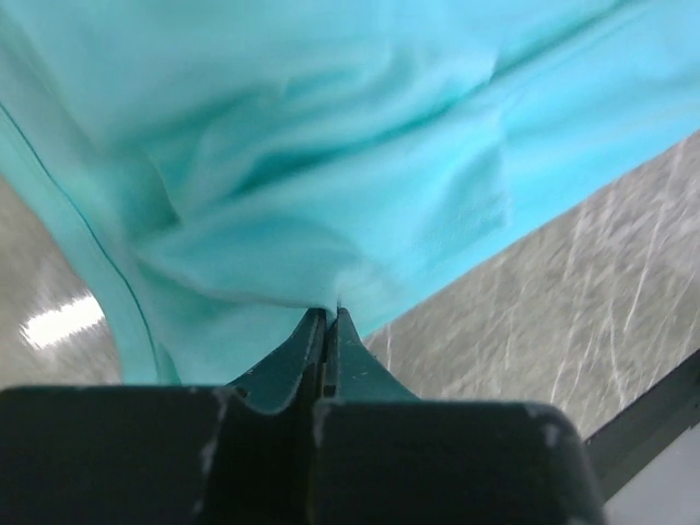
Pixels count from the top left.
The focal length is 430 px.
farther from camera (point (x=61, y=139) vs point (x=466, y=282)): Point (x=466, y=282)
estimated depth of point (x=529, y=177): 26 cm
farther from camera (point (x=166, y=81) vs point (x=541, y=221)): Point (x=541, y=221)
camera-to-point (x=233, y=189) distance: 17 cm
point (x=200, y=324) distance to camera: 18 cm
